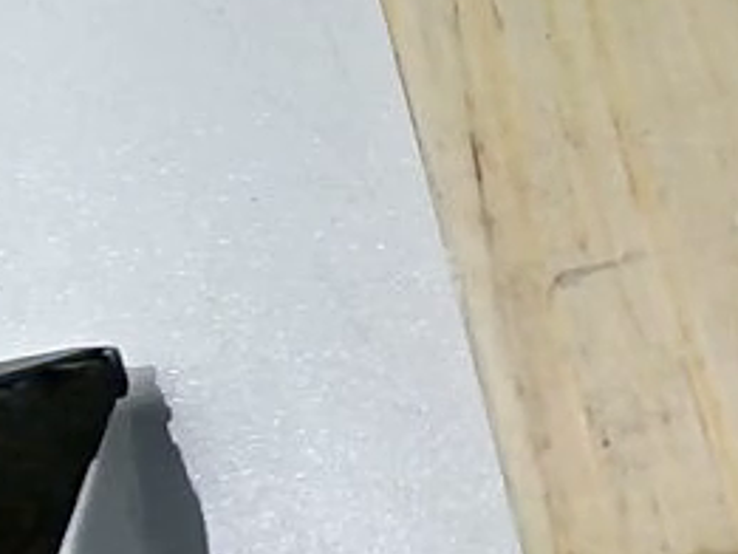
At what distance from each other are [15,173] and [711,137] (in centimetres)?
8.7

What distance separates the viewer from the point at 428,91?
85mm

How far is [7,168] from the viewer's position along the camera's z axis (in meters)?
0.121

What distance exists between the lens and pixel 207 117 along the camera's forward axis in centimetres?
12.1

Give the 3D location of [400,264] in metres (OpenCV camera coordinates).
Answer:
(0.004, -0.002, 0.108)

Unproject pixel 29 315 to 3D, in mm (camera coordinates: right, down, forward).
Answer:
(-39, 5, 113)

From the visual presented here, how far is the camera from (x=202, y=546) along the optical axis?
99 millimetres

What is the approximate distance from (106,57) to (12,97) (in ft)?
0.041

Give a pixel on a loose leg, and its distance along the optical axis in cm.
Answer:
(631, 326), 7.1 cm

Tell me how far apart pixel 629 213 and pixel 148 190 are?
0.065 m

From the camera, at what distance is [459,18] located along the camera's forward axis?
0.086 meters

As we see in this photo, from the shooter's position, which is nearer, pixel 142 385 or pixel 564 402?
pixel 564 402

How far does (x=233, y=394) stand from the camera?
105mm

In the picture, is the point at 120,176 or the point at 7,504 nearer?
the point at 7,504

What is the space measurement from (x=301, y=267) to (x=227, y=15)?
0.040 m

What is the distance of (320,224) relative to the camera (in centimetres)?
11.0

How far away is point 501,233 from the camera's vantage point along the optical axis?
0.077 m
